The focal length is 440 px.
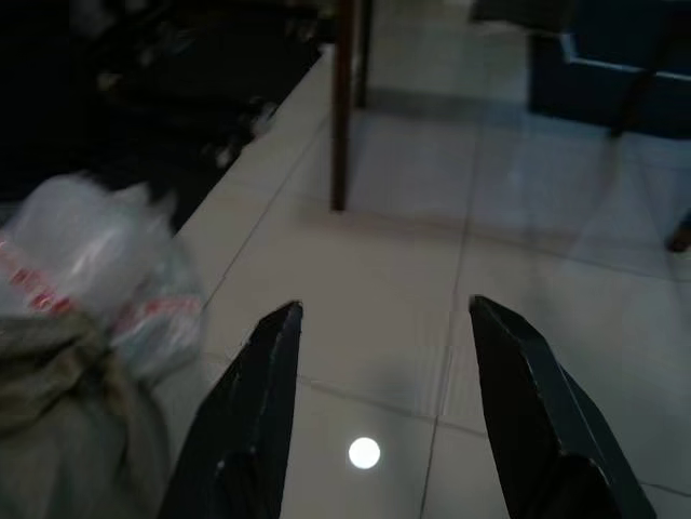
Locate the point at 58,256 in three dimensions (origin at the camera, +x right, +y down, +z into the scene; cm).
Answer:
(-51.5, -0.5, 77.3)

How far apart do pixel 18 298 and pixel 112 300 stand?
0.14 metres

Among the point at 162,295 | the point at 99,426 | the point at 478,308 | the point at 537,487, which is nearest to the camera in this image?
the point at 537,487

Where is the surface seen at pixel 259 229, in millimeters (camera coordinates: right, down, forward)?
(-240, -79, 1166)

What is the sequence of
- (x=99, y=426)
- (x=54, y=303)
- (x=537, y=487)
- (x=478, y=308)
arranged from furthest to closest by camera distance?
1. (x=54, y=303)
2. (x=99, y=426)
3. (x=478, y=308)
4. (x=537, y=487)

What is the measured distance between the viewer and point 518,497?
78 mm

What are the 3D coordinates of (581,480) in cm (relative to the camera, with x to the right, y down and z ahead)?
(3.4, 3.3, 6.5)

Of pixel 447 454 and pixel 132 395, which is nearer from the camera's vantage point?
pixel 132 395

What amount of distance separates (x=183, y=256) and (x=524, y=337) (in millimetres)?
1092

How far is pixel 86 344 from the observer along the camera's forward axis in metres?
0.56

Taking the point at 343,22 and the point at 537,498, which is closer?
the point at 537,498

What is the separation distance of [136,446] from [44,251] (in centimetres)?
43.7

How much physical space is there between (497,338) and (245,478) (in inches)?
2.20

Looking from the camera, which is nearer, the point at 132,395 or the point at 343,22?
the point at 132,395

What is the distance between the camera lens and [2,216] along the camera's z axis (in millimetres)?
1095

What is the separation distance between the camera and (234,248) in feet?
3.67

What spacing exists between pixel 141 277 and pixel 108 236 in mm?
119

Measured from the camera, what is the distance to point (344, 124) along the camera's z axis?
102.7 cm

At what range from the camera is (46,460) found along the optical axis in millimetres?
477

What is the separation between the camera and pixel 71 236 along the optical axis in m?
0.78

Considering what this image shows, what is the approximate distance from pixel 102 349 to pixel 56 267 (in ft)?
0.98

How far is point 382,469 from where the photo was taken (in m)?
0.77

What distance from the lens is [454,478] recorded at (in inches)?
30.36
